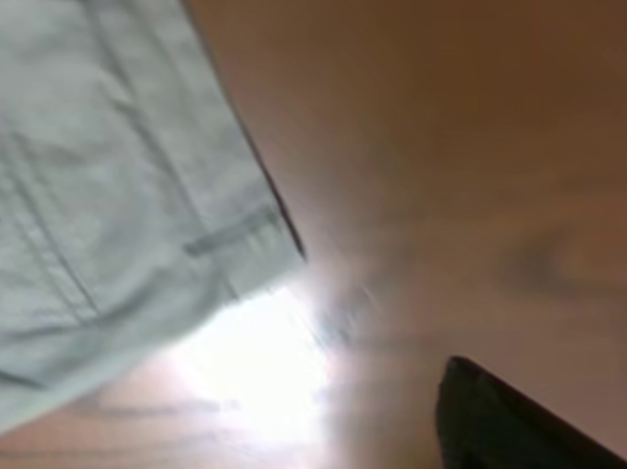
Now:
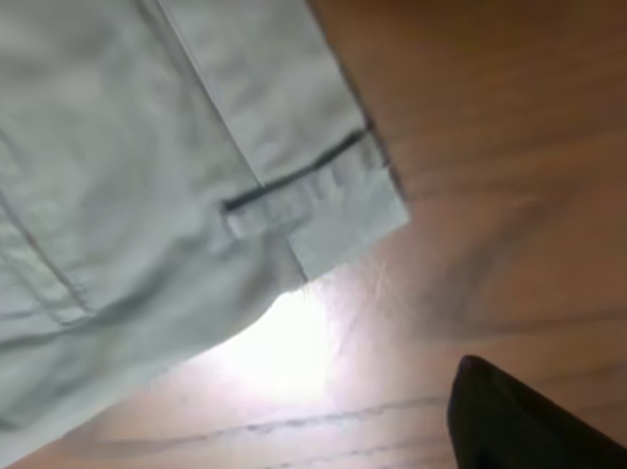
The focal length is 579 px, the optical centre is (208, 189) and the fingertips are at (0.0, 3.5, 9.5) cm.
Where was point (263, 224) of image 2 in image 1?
[210, 262]
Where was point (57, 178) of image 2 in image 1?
[85, 225]
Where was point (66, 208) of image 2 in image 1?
[89, 244]
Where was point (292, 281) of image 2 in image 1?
[229, 300]
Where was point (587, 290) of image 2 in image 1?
[430, 320]
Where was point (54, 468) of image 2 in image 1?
[69, 423]
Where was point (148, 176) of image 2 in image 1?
[140, 228]
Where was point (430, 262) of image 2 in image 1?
[323, 295]
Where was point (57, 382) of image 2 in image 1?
[74, 358]
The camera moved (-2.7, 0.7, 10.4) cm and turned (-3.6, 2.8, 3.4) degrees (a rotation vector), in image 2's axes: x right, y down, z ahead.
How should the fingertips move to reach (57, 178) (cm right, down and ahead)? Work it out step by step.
Match in image 1: (85, 225)
Lens distortion: small
With the camera's turn undone = (85, 225) rotated by (3.6, -2.8, -3.4) degrees = (57, 197)
Parallax in y = 197 - 178 = 19 px
Pixels from centre = 197 - 189 = 8 px
Depth = (focal length * move down - pixels from centre * move ahead) / parallax = (579 * 0.7 - 8 * 10.4) / 19 = (405.3 - 83.2) / 19 = 322.1 / 19 = 17.0 cm
Right of the camera = (x - centre x) * depth / focal length = (57 - 208) * 17.0 / 579 = -4.4 cm
Down from the camera = (y - centre y) * depth / focal length = (178 - 189) * 17.0 / 579 = -0.3 cm
From the fingertips = (right, down, depth) - fingertips = (-4.4, -0.3, 17.0) - (0.0, 3.5, 9.5) = (-4.4, -3.8, 7.5) cm
Between the fingers? no
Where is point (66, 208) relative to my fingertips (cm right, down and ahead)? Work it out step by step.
Match in image 1: (89, 244)
Lens distortion: small
With the camera's turn undone = (89, 244) rotated by (3.6, -2.8, -3.4) degrees = (62, 216)
Parallax in y = 216 - 208 = 8 px, too small to triangulate
Depth: about 18.2 cm
Right of the camera = (x - centre x) * depth / focal length = (66 - 208) * 18.2 / 579 = -4.5 cm
Down from the camera = (y - centre y) * depth / focal length = (208 - 189) * 18.2 / 579 = 0.6 cm
From the fingertips = (right, down, depth) - fingertips = (-4.5, 0.6, 18.2) - (0.0, 3.5, 9.5) = (-4.5, -2.9, 8.7) cm
Between the fingers? no
